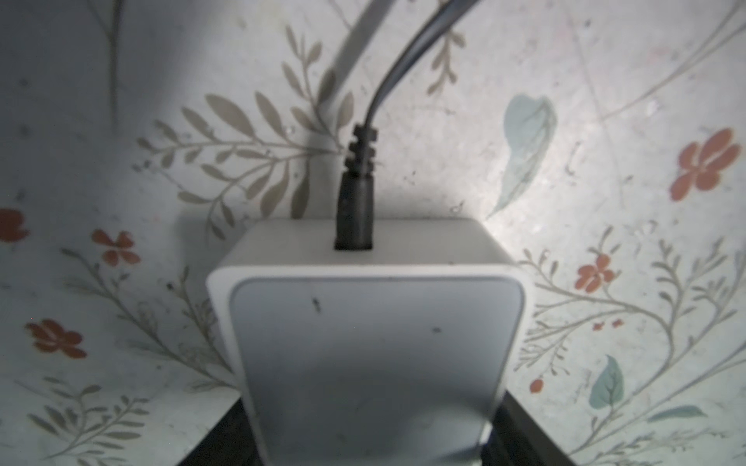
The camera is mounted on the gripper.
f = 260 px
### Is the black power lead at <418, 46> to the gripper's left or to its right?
I'd say right.

